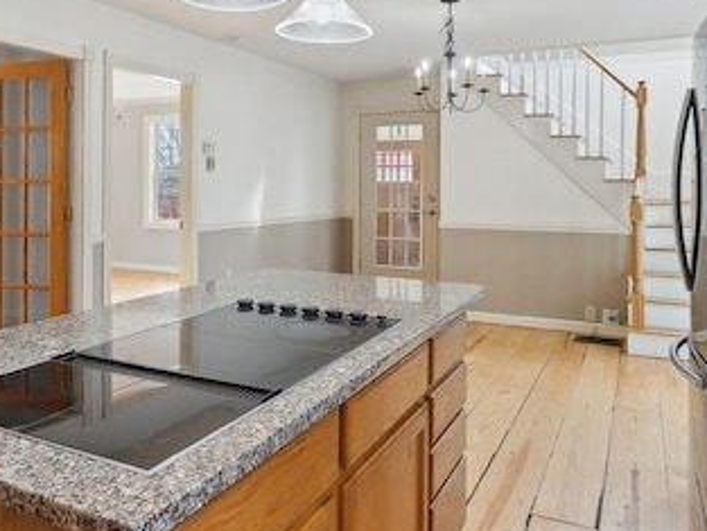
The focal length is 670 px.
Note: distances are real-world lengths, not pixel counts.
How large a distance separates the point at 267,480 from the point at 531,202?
17.8 ft

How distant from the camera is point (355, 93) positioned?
7.06 meters

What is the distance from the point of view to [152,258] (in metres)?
8.51

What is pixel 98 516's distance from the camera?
785 mm

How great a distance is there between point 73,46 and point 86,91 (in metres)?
0.28

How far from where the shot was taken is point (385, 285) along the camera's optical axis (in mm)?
2489

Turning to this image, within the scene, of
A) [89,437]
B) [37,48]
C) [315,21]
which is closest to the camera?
[89,437]

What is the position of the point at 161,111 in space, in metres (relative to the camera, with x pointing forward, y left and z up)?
(8.28, 2.48, 1.98)

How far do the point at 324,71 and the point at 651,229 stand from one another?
315 centimetres

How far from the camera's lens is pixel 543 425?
380 cm

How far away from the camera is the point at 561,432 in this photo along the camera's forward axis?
12.2ft

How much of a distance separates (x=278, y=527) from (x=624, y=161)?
574cm

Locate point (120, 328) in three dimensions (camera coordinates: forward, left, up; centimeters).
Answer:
(171, 61, -16)

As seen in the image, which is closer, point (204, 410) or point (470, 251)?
point (204, 410)

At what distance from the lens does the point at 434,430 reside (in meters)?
2.01

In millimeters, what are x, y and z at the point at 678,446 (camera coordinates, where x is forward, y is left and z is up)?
(3600, -1523, -842)

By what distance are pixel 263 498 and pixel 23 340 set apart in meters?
0.79

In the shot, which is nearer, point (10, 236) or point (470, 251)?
point (10, 236)

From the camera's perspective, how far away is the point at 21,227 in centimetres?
410

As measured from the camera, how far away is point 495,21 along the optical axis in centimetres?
463

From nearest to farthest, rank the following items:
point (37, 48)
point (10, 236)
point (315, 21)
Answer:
point (315, 21), point (37, 48), point (10, 236)

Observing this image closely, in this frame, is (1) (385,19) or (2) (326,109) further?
(2) (326,109)

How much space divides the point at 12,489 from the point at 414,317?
1272mm
